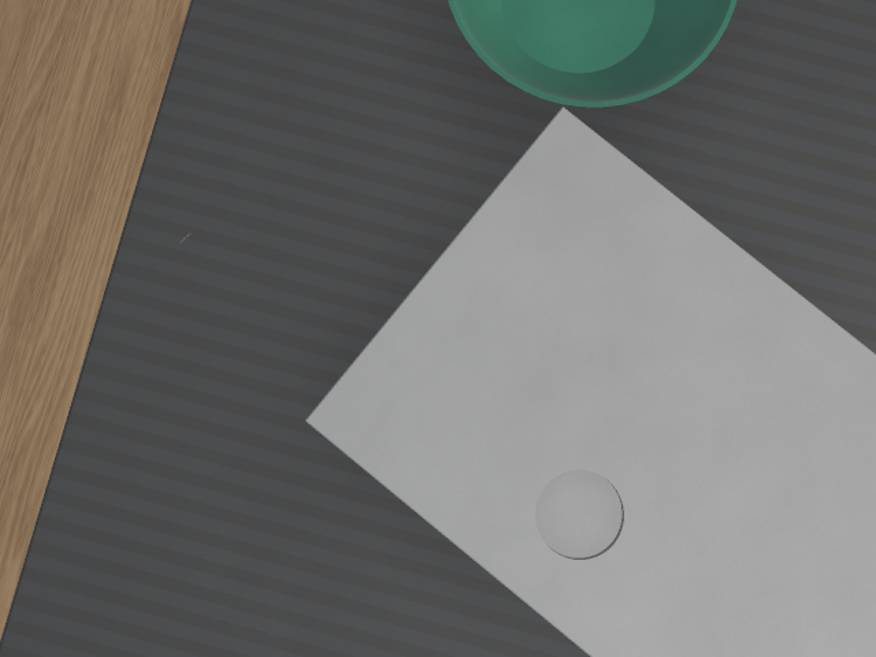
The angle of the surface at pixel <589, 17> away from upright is 90 degrees.
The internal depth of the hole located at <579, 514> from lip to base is 3 millimetres.
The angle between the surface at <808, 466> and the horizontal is 0 degrees.
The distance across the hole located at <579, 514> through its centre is 30 millimetres.
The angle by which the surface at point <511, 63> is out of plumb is 39 degrees.
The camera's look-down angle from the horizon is 86 degrees.
